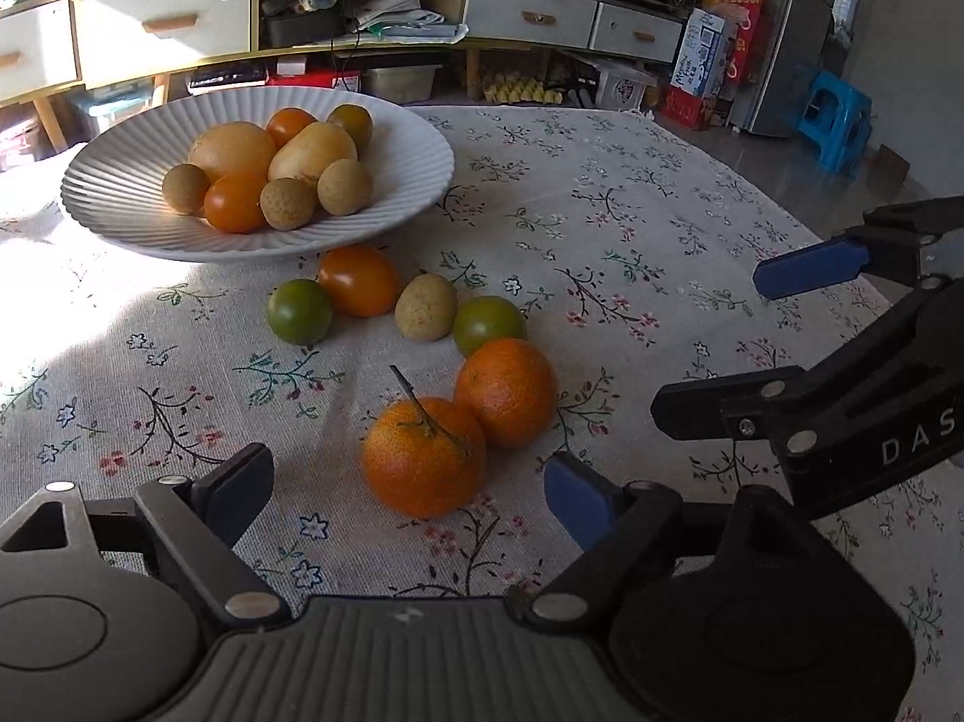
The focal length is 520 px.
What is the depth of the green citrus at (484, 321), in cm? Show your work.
Real span ≈ 2.7 cm
Opposite edges: (452, 332), (520, 311)
Span in pixels = √((520 − 452)² + (332 − 311)²) = 71 px
Depth = focal length × real span ÷ span in pixels = 520 × 2.7 ÷ 71 = 19.8 cm
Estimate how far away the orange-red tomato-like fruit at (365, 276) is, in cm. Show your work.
Real span ≈ 2.9 cm
Opposite edges: (331, 300), (389, 261)
Span in pixels = √((389 − 331)² + (300 − 261)²) = 70 px
Depth = focal length × real span ÷ span in pixels = 520 × 2.9 ÷ 70 = 21.5 cm
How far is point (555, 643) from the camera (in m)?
0.052
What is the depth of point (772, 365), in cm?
22.3
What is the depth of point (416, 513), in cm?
14.5
